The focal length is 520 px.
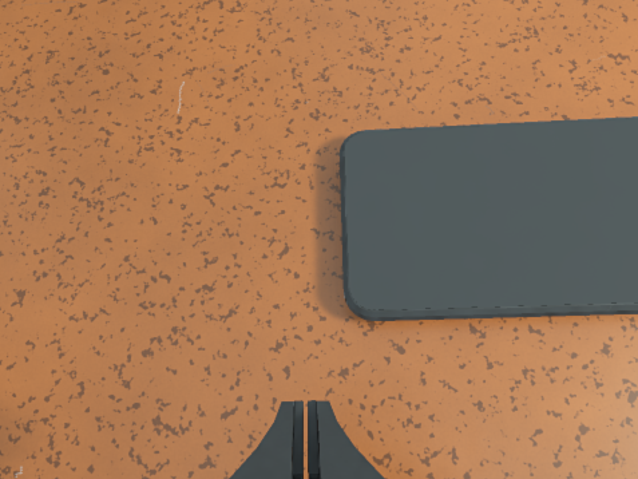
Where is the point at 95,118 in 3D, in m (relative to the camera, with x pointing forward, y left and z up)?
(0.217, 0.093, 0.050)

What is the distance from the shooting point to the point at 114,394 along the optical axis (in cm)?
17.1

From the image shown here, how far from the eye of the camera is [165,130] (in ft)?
0.70

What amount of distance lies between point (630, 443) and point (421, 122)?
0.13m

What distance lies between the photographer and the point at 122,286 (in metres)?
0.19

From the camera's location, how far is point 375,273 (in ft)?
0.57

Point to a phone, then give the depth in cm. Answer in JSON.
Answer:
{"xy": [546, 218], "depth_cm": 17.7}

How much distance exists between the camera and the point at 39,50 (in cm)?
23.5

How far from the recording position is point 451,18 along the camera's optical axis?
22.6cm

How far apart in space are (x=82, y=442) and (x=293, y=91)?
15.1 cm

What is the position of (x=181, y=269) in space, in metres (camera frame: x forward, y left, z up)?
(0.187, 0.050, -0.011)

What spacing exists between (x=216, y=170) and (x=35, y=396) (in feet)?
0.33

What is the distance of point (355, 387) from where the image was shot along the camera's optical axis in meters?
0.17

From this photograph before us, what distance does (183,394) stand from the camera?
0.556 feet

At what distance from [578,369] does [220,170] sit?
5.70 inches
